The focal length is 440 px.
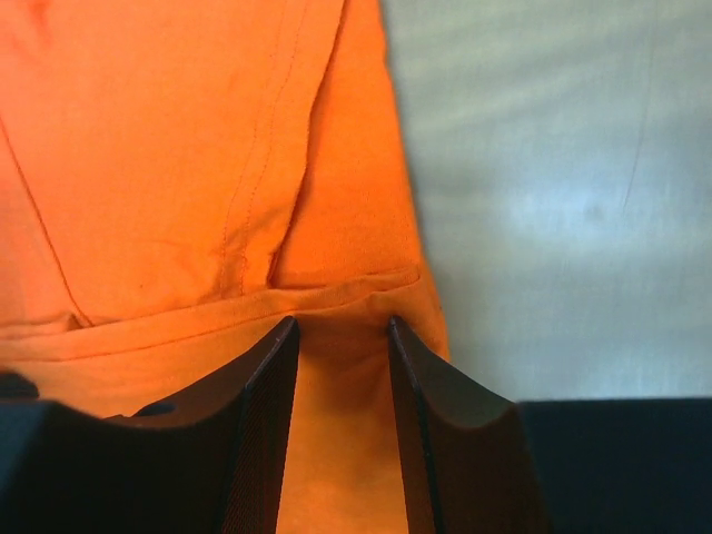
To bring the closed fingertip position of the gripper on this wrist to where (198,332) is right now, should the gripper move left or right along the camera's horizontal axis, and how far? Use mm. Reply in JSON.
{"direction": "left", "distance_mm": 54}

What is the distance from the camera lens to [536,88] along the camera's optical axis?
0.452ft

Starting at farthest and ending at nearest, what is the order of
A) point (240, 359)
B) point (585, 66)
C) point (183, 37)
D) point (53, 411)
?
point (183, 37)
point (585, 66)
point (240, 359)
point (53, 411)

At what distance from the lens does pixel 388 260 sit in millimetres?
146

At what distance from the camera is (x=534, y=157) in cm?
14.0

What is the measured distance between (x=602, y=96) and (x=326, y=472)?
15.7 centimetres

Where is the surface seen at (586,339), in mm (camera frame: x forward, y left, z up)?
(142, -75, -23)

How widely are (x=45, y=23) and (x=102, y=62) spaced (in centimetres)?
3.2

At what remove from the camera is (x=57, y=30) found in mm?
170

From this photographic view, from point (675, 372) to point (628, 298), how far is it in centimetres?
2.8

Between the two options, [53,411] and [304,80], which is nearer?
[53,411]

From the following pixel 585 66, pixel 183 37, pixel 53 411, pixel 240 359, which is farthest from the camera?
pixel 183 37

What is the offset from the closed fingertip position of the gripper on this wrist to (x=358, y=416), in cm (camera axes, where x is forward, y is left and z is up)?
(0.4, -0.6, -3.2)

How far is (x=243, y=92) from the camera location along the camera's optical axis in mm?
153

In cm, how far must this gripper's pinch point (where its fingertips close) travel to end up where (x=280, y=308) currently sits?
2.2

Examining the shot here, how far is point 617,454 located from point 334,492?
0.482 ft

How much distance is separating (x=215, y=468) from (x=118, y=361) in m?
0.128

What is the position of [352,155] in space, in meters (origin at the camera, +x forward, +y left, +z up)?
(0.146, 0.002, 0.038)

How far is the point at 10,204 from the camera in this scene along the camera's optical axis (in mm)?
179

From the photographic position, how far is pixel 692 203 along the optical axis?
0.432 feet

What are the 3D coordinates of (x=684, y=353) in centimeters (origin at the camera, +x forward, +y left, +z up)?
(13.6, -10.3, -2.6)

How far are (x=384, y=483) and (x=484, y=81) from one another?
0.141 meters

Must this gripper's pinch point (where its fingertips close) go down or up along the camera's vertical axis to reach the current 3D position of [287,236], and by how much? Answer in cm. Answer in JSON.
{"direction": "up", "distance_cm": 3.1}

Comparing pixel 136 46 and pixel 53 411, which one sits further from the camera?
pixel 136 46

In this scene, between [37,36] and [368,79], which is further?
[37,36]

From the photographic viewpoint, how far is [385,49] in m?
0.146

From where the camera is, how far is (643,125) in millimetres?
133
